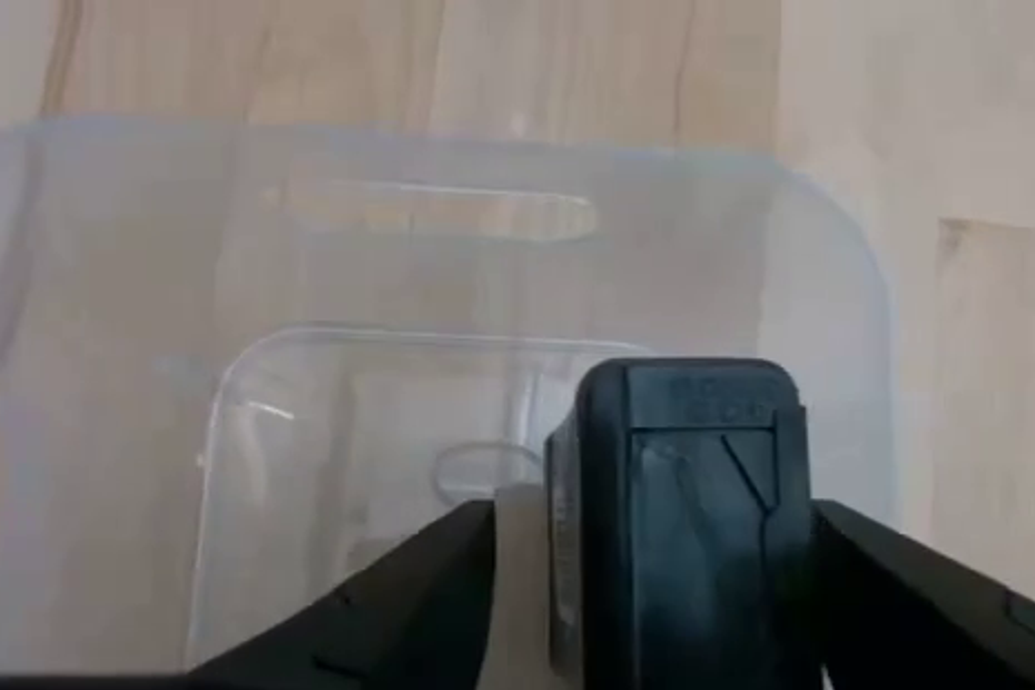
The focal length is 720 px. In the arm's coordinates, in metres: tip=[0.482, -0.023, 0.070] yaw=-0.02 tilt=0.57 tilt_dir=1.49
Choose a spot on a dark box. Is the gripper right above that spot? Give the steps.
Dark box: at (688, 582)
Going straight down, the gripper lands at: (651, 525)
Gap right in the picture ≈ 0.003 m
Gap up in the picture ≈ -0.008 m
Picture right, in the arm's axes = (cos(yaw), sin(yaw)) = (cos(-0.02), sin(-0.02)) = (1.000, -0.020)
Picture up, in the arm's axes = (-sin(yaw), cos(yaw)) = (0.020, 1.000)
Move = gap right × picture right + gap up × picture up = 0.003 × (1.000, -0.020) + (-0.008) × (0.020, 1.000) = (0.003, -0.008) m
Target = tip + move = (0.482, -0.023) + (0.003, -0.008) = (0.485, -0.031) m
Length of the move = √(0.003² + (-0.008)²) = 0.009 m
Lined up (within 0.02 m)? 0.009 < 0.02, so yes
